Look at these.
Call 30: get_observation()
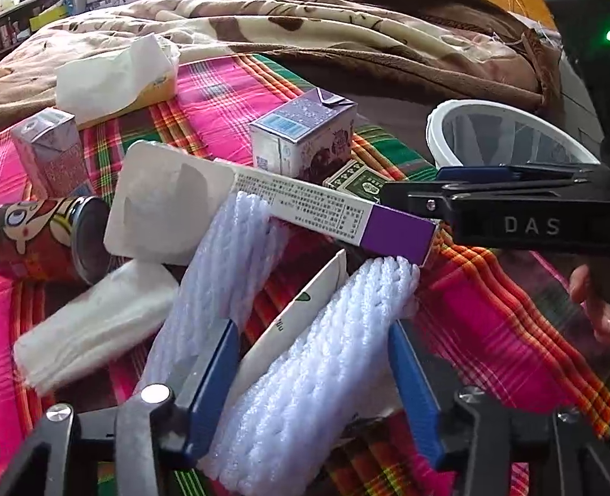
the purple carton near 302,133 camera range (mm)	197
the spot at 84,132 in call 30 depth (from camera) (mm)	294
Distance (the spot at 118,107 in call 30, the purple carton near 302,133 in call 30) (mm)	206
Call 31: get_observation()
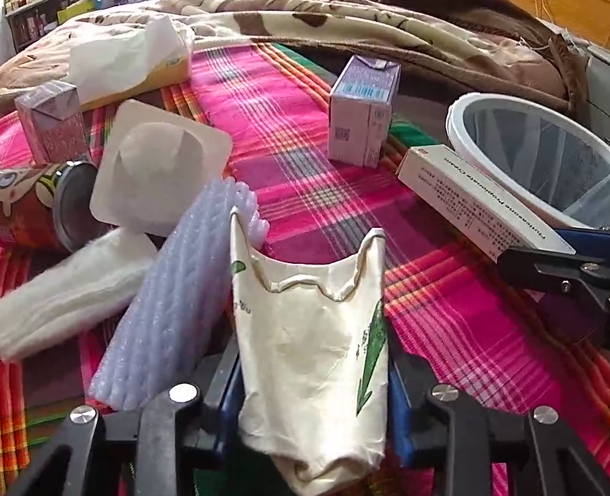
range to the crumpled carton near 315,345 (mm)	99
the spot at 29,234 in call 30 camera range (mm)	146
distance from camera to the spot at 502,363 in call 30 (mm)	155
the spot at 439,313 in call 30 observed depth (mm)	176
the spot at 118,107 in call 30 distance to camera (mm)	278
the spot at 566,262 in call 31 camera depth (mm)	115
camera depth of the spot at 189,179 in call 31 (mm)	166
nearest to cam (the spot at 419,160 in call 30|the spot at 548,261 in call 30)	spot at 548,261 in call 30
